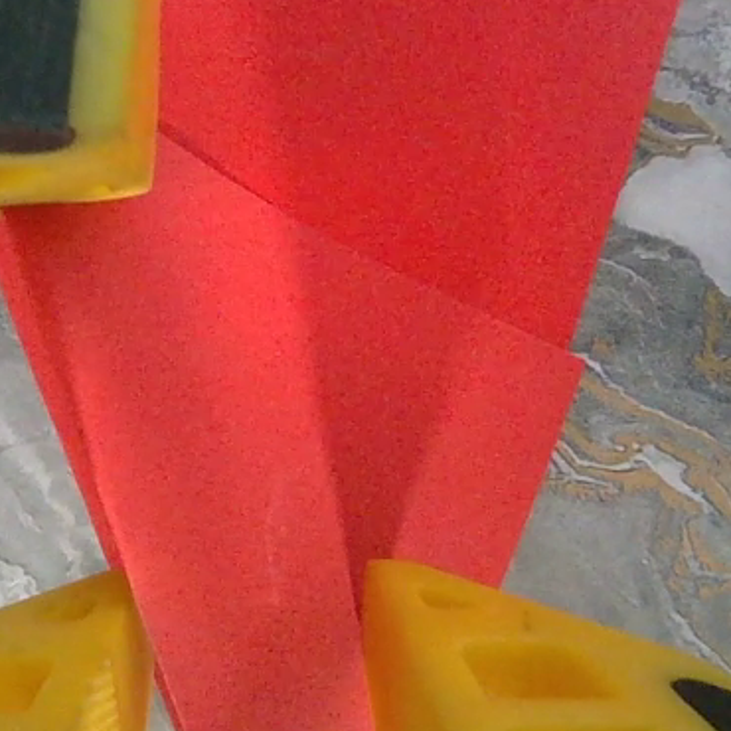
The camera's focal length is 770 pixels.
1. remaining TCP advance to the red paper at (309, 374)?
2.0 cm.
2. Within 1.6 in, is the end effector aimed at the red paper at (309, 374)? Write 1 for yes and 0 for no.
1
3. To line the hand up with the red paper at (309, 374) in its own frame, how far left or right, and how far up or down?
Right by 0.7 cm, up by 2.1 cm.
